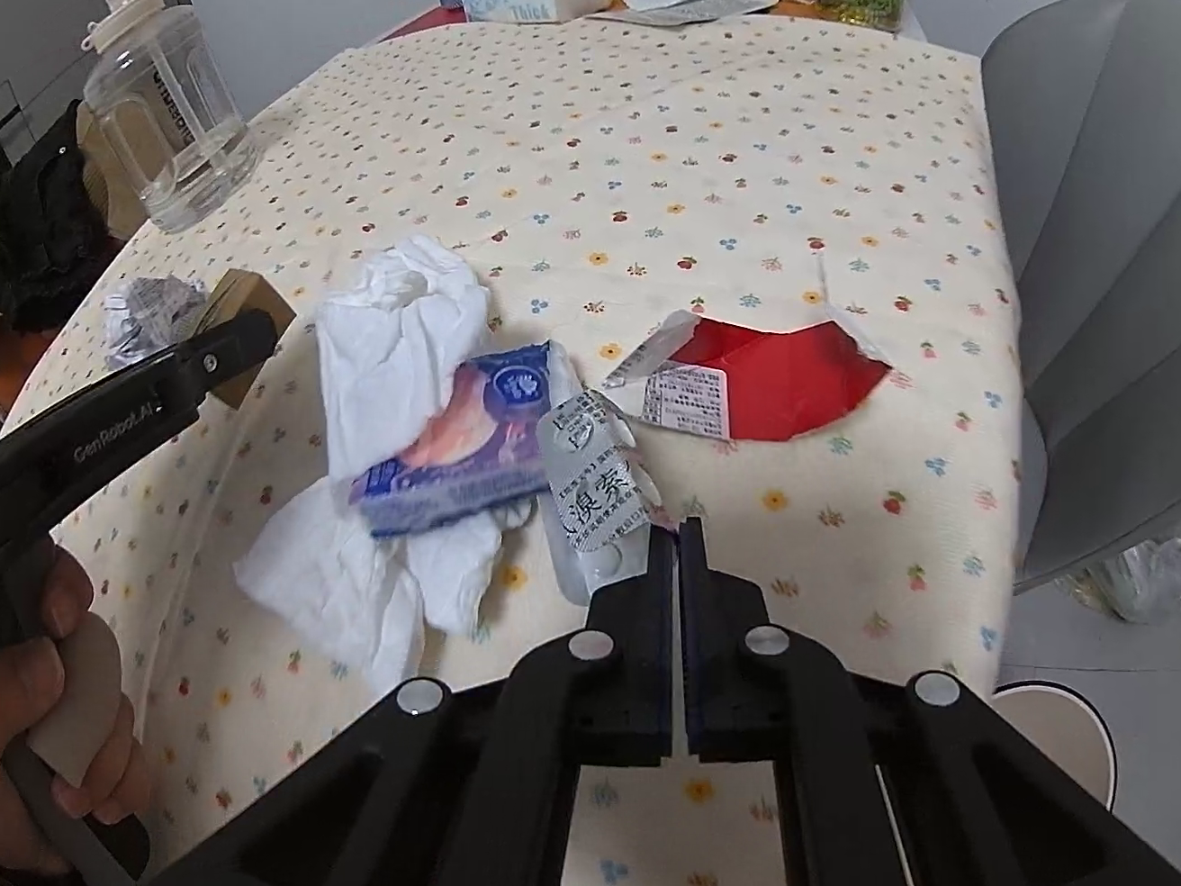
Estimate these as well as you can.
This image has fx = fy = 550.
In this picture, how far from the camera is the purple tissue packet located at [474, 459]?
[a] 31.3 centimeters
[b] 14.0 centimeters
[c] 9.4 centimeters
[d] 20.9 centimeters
b

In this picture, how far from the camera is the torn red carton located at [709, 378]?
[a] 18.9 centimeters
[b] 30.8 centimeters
a

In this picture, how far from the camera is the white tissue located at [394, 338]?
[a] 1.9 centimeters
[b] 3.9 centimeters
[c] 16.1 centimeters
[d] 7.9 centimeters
c

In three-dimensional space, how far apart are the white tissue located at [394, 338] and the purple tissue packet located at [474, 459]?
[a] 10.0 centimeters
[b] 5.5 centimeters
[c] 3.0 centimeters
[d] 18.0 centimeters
b

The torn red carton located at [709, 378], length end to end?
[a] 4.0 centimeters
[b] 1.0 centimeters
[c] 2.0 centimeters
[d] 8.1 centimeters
d

